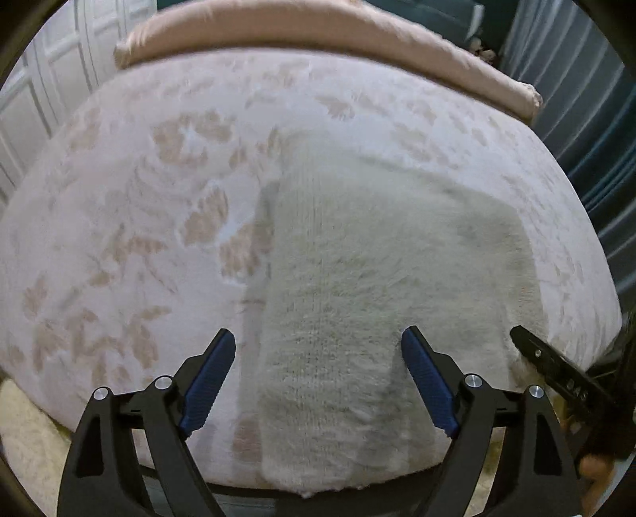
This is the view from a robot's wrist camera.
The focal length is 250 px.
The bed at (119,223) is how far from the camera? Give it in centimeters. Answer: 19.2 cm.
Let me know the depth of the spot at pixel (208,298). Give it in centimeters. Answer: 18.0 cm.
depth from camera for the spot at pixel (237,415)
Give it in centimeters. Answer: 14.6 cm.
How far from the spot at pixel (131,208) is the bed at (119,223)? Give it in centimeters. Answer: 2.1 cm.
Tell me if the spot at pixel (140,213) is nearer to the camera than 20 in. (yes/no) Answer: Yes.
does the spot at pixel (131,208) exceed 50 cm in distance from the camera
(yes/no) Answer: No.
